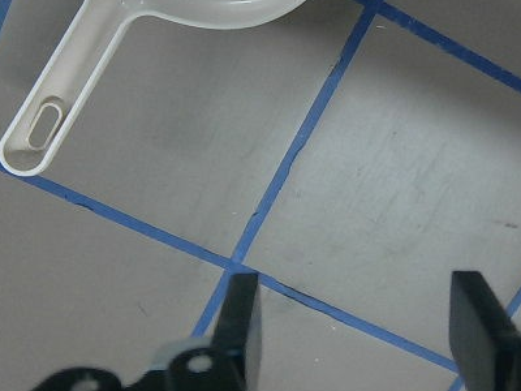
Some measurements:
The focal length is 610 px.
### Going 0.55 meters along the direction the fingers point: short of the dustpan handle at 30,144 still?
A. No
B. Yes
A. No

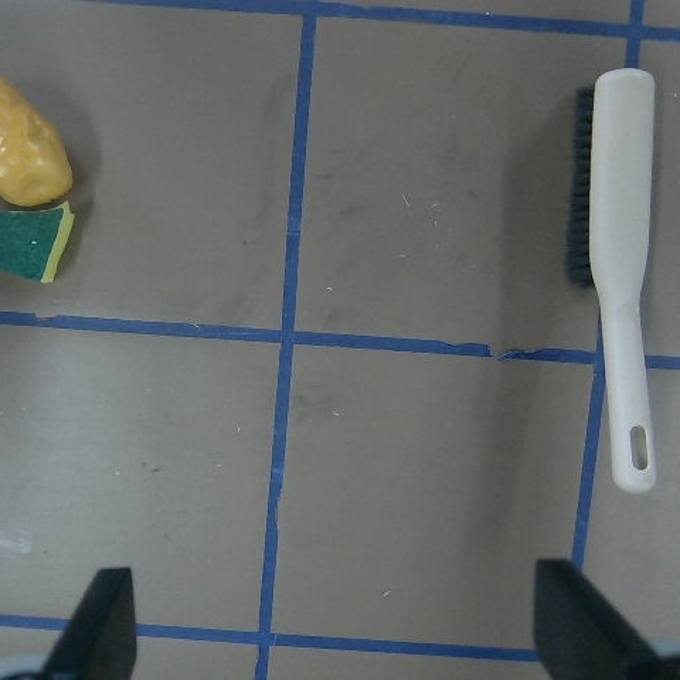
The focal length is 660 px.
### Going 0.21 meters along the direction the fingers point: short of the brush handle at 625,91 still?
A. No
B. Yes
B. Yes

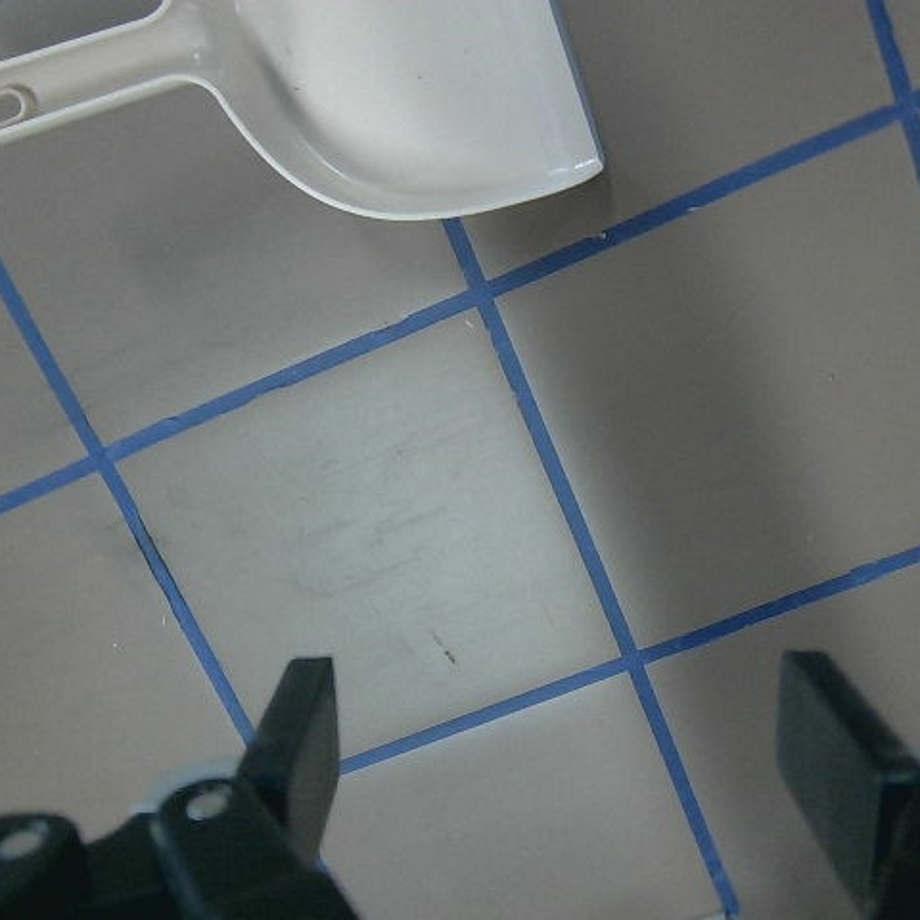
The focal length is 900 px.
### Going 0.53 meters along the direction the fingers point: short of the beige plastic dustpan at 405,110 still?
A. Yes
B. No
B. No

